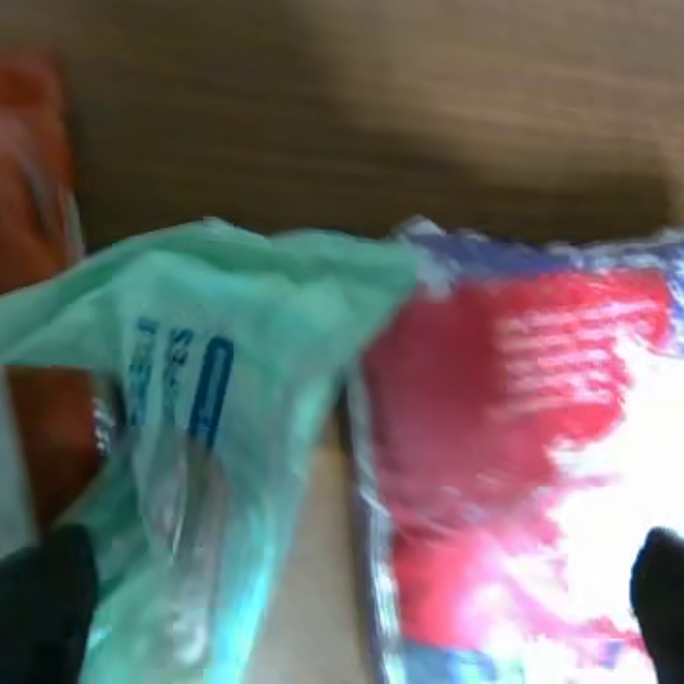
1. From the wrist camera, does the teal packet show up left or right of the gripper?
Left.
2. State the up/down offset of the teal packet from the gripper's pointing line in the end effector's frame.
Up by 0.9 inches.
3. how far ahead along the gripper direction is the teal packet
1.7 inches.
